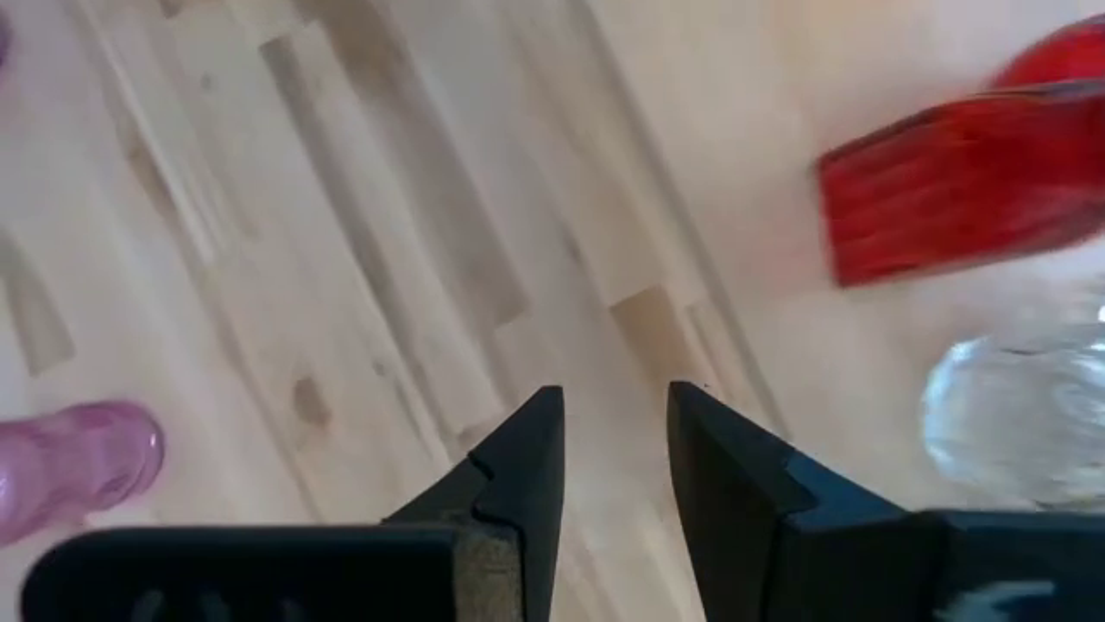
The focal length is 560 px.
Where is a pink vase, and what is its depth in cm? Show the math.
Position in the image: (82, 455)
Opposite edges: (63, 410), (85, 511)
Span in the image = sqrt((85 - 63)^2 + (511 - 410)^2) = 103 px
Actual span: about 5.6 cm
Depth = focal length * actual span / span in the image = 560 * 5.6 / 103 = 30.4 cm
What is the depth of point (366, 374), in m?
0.355
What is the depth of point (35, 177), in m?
0.353
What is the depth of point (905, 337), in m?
0.215
